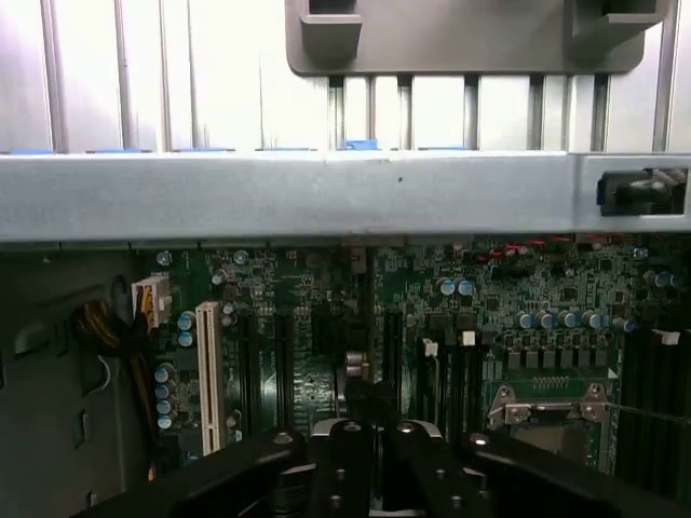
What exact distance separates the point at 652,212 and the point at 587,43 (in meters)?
0.194

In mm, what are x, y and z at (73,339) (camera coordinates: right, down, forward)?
(-114, 32, 177)

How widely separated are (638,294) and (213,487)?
258 mm

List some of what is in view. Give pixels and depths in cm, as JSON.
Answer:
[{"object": "green motherboard", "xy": [325, 313], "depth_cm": 23.8}]

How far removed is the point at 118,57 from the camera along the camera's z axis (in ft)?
0.782

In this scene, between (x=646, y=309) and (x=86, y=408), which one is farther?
(x=646, y=309)

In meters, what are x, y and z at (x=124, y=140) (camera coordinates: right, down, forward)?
(-0.126, -0.071, 0.243)

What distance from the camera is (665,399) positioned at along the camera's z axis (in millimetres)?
253

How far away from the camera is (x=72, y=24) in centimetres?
23.6

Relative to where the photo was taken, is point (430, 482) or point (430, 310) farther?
point (430, 310)

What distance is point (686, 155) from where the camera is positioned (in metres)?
0.089

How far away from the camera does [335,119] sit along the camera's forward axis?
0.248 m

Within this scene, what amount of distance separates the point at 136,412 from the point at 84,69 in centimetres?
19.5

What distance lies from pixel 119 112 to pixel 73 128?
27 millimetres

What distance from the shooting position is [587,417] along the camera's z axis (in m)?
0.248

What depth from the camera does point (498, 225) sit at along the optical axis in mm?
87

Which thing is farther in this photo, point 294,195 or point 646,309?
point 646,309

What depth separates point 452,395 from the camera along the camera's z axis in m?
0.246
